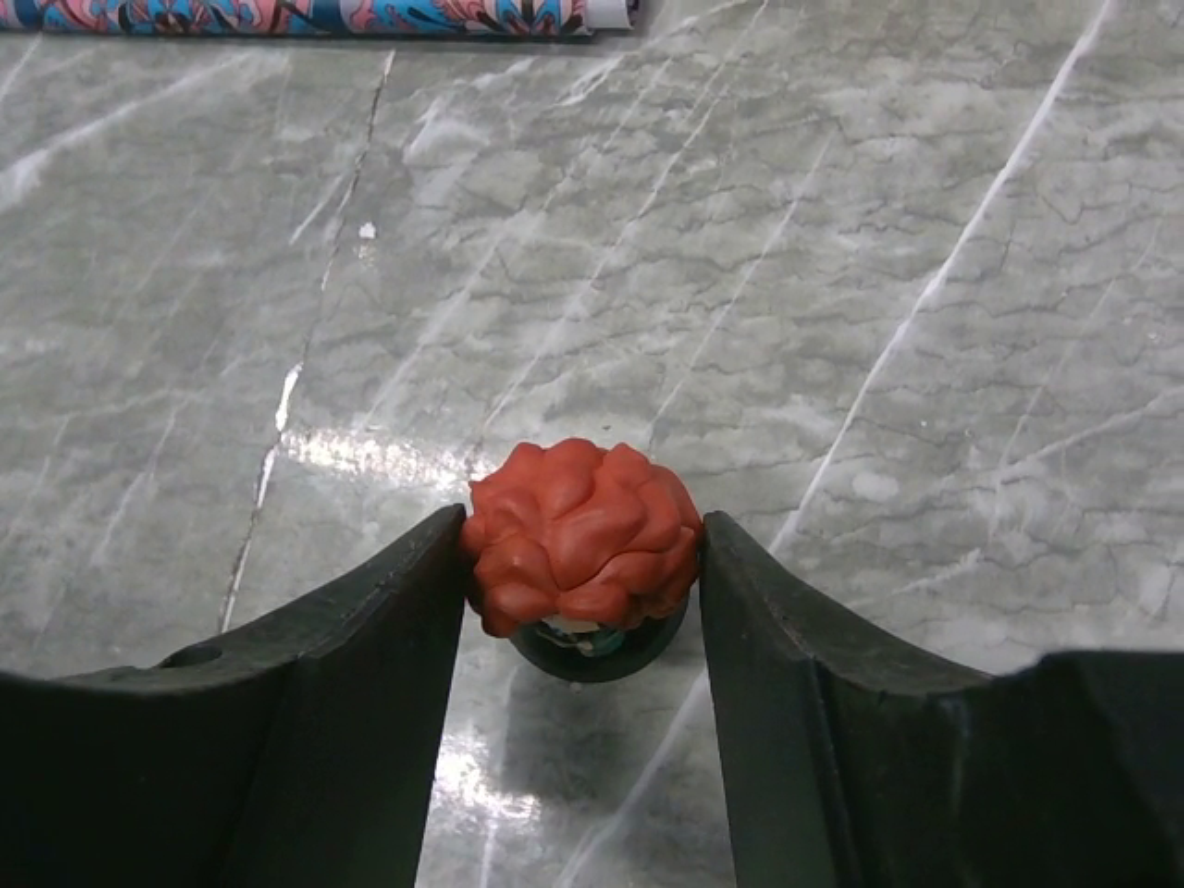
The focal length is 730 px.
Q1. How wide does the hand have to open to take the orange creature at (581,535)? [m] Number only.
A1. 0.043

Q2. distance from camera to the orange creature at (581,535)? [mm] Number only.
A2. 119

